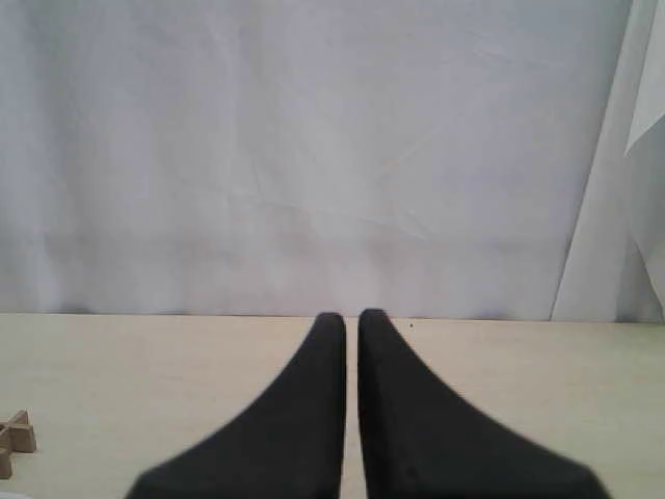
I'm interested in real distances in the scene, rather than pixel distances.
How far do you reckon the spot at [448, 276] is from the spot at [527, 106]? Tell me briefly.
About 24.9 centimetres apart.
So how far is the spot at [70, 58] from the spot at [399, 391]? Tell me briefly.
I'd say 67.4 centimetres.
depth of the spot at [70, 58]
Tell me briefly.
It's roughly 62.3 centimetres from the lens.
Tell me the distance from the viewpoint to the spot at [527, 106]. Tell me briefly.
Close to 65.0 centimetres.
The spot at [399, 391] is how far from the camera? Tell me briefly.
Approximately 7.9 centimetres.
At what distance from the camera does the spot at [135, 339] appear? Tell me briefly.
Roughly 67.4 centimetres.
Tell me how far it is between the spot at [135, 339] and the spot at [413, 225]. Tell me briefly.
My estimate is 39.9 centimetres.
